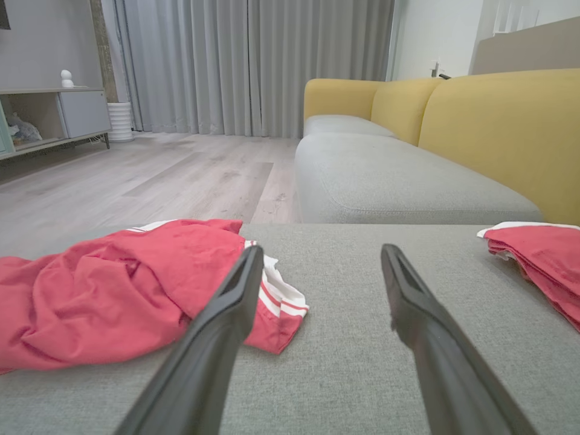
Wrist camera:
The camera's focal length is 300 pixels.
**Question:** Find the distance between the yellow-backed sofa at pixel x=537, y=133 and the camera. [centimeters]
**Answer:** approx. 75 centimeters

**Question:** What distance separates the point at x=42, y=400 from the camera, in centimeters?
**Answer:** approx. 19 centimeters

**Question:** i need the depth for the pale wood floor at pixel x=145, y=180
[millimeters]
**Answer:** approx. 1916 millimeters

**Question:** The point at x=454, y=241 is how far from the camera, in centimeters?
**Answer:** approx. 39 centimeters

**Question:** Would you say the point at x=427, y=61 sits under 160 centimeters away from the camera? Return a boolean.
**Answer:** false

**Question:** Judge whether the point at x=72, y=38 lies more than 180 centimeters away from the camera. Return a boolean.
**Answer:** true

